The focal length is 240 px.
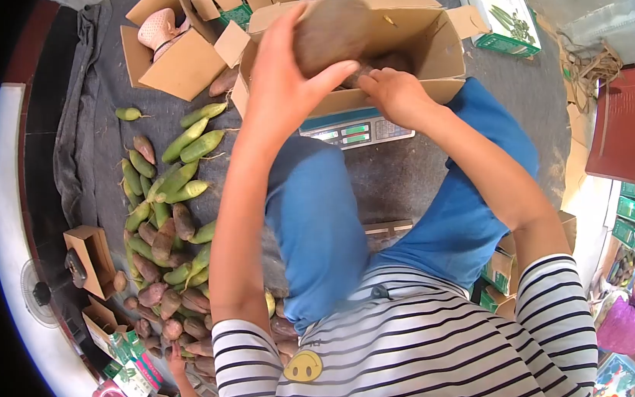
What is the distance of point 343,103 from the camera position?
36.9 centimetres

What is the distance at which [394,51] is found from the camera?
459 millimetres

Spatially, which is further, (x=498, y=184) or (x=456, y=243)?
(x=456, y=243)

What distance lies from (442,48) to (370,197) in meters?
0.476

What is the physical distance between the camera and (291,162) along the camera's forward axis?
0.253 metres

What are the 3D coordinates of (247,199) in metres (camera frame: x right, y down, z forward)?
(-0.065, 0.001, 0.213)

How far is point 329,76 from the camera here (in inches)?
7.84

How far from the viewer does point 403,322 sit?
234mm

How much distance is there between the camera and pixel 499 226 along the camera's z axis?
0.964ft

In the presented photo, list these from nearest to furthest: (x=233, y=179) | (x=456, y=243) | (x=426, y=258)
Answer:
(x=233, y=179) < (x=456, y=243) < (x=426, y=258)

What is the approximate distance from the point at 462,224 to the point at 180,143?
2.723 feet

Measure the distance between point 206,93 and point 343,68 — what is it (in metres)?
0.696

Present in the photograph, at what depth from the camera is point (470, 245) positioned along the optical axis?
13.28 inches

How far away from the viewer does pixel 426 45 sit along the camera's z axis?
1.343 ft

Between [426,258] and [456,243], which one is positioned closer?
[456,243]

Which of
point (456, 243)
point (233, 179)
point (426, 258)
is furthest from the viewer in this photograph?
point (426, 258)

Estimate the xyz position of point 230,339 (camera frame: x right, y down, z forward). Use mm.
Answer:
(-104, 161, 223)

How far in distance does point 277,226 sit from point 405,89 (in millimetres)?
248

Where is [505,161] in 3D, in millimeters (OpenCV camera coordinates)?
(234, -43, 224)

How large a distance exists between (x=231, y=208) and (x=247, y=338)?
5.84 inches

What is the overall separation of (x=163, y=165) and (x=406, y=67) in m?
0.895

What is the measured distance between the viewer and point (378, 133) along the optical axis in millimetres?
642
